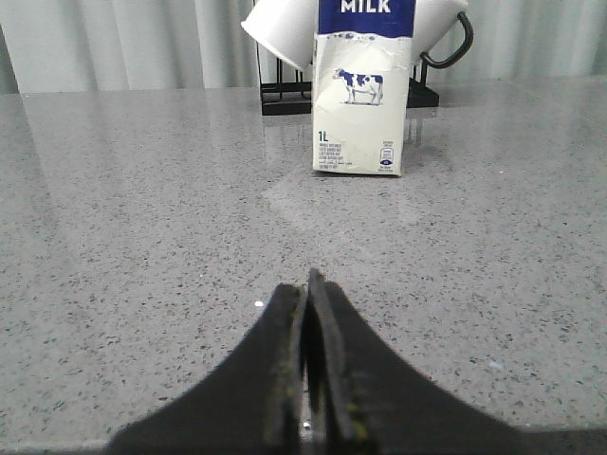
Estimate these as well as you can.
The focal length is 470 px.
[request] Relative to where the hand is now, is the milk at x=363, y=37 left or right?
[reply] Right.
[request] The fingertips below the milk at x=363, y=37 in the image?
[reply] Yes.
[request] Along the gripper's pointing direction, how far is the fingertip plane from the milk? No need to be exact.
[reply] 267mm.
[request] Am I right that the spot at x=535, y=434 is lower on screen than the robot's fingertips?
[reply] Yes.
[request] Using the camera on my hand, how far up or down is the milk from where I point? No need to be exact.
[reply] Up by 69mm.
